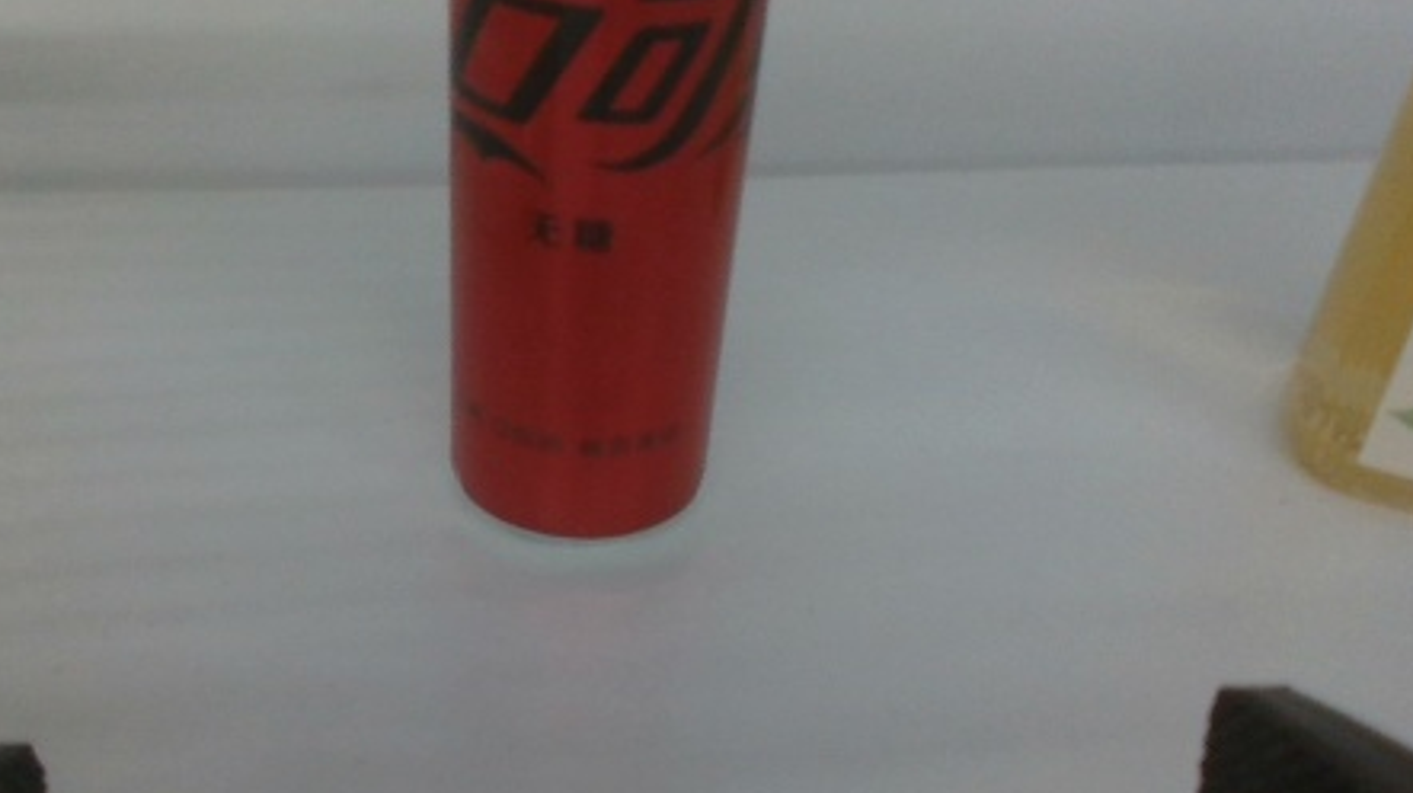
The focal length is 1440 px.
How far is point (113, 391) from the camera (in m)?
0.345
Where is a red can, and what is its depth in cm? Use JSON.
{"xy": [608, 7], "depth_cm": 23.2}
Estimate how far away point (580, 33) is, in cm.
23.5
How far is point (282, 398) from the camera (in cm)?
34.6
